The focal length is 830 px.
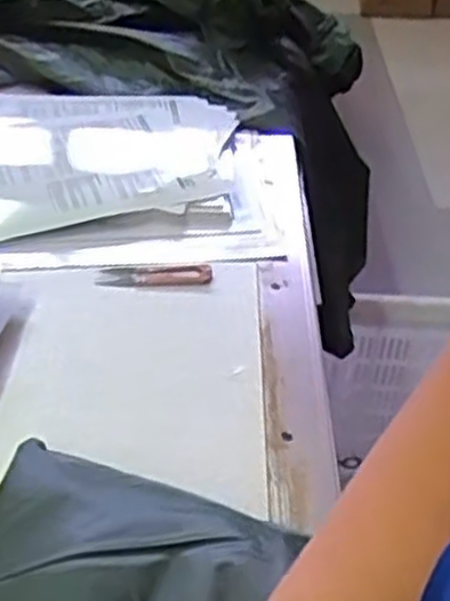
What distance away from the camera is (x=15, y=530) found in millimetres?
441

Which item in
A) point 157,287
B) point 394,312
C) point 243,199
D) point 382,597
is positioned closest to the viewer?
point 382,597

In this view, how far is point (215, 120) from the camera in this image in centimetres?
110.3

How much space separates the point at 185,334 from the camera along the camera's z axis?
70.0cm

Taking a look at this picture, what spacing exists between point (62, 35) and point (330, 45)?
1.431ft

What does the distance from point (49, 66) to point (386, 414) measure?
0.93 meters

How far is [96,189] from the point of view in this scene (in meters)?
0.83

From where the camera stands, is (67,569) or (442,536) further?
(67,569)

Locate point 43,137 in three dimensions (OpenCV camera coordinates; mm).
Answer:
(-251, -223, 1156)

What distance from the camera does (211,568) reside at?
43.0 cm

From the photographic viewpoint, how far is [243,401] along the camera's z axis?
63.8cm

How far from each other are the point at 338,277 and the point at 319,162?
0.20 meters

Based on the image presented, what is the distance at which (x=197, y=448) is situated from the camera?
23.47 inches

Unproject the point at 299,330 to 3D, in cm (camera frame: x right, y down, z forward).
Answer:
(6.4, 2.7, 72.1)

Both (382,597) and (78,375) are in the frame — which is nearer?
(382,597)

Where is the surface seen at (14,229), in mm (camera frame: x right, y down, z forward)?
(-202, -68, 794)

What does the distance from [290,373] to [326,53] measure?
2.623 feet

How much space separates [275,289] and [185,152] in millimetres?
810

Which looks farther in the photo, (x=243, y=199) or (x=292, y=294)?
(x=243, y=199)

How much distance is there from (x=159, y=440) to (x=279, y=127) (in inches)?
21.96

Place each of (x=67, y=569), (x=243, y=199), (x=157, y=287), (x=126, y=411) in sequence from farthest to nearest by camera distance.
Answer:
(x=243, y=199), (x=157, y=287), (x=126, y=411), (x=67, y=569)

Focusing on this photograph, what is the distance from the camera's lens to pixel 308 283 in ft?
2.58

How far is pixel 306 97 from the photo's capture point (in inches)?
46.88
